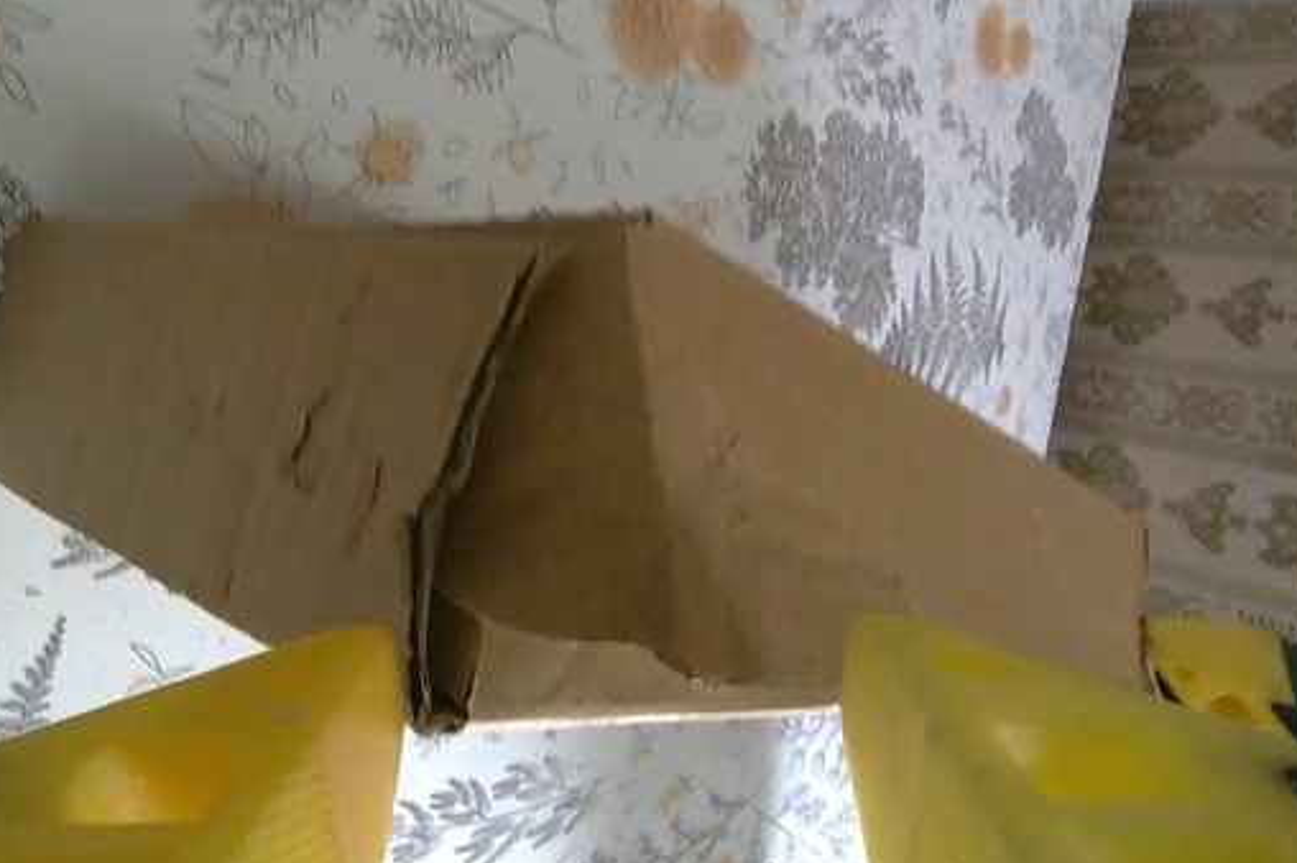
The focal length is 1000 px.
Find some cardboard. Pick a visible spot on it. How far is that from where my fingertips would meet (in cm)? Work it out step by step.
Where the fingertips would meet: pixel (625, 669), depth ≈ 9.4 cm
Cardboard: pixel (560, 450), depth ≈ 10.8 cm
Forward = object depth - fingertip depth = 10.8 - 9.4 = 1.4 cm
Right of the fingertips ≈ -0.7 cm
Down from the fingertips ≈ -1.9 cm
Straight-line distance = √(forward² + right² + down²) = √(1.4² + (-0.7)² + (-1.9)²) = 2.5 cm
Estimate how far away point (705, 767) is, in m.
0.424
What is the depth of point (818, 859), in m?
0.510
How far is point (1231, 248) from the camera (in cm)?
68.5
